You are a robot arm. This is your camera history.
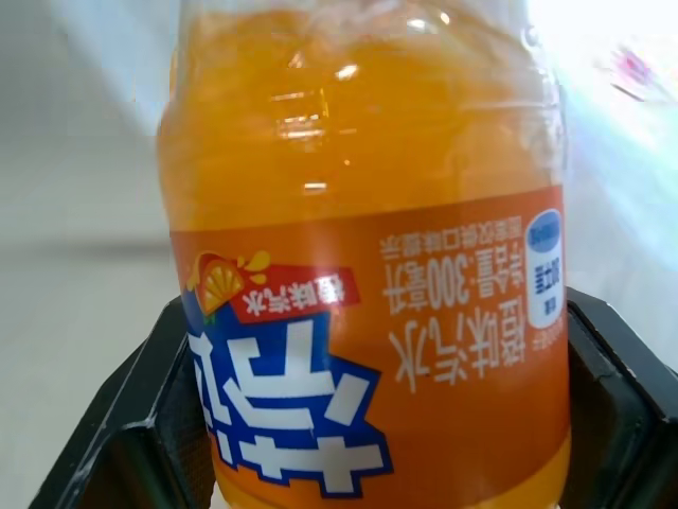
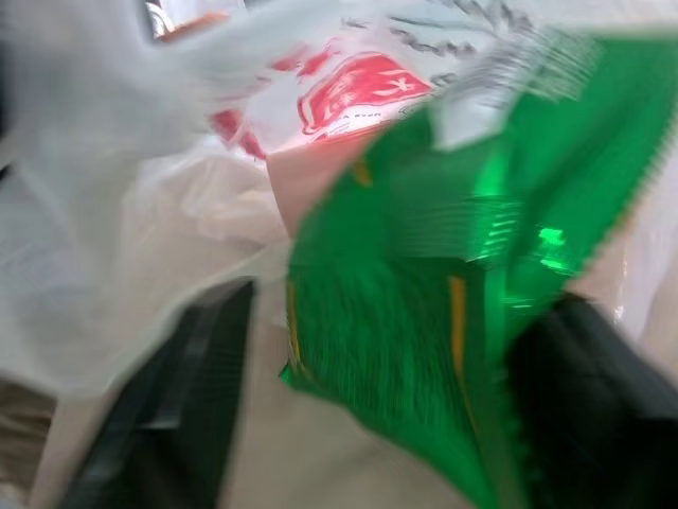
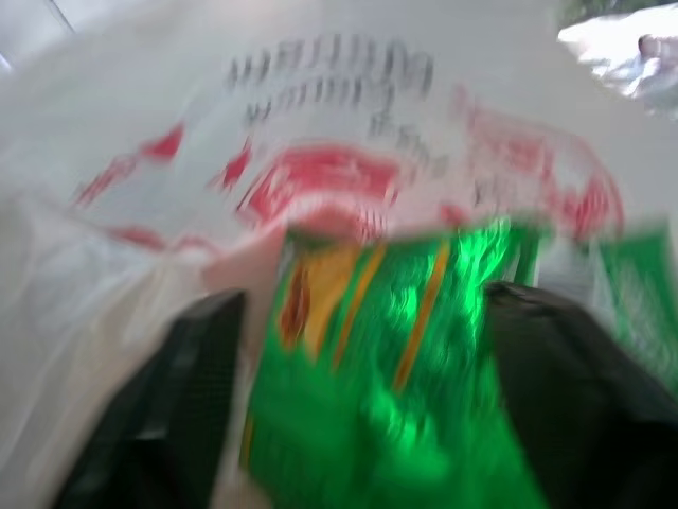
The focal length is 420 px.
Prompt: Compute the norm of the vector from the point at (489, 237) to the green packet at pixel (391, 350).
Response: 0.049 m

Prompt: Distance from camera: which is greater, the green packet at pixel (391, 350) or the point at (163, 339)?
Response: The green packet at pixel (391, 350)

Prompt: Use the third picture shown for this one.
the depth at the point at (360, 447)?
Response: 0.114 m

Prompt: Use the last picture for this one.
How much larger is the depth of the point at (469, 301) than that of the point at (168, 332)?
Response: 0.048 m

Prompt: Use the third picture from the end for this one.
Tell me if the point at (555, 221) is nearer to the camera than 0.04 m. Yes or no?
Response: No

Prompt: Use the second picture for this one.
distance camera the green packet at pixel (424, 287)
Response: 0.072 m

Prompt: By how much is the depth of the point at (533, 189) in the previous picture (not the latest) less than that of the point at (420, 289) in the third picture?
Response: 0.063 m

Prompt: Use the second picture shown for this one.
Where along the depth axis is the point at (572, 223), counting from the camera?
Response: 0.068 m

